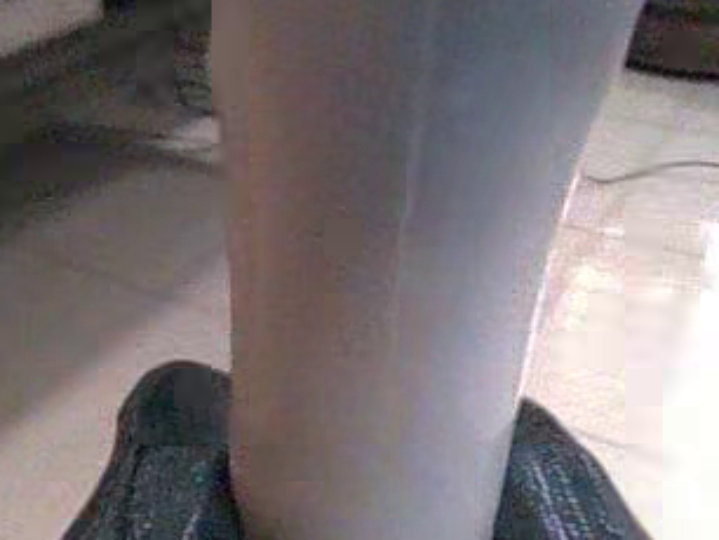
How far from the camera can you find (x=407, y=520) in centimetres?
6.6

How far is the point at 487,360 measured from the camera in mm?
64

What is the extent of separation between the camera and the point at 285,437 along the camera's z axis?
0.209ft

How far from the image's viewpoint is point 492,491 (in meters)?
0.071

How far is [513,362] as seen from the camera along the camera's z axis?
68 millimetres

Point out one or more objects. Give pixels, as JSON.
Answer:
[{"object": "white broom handle", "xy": [412, 120]}]

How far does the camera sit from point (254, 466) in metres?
0.065

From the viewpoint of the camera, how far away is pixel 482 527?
0.235 ft

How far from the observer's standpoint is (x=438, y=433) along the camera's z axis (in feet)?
0.209
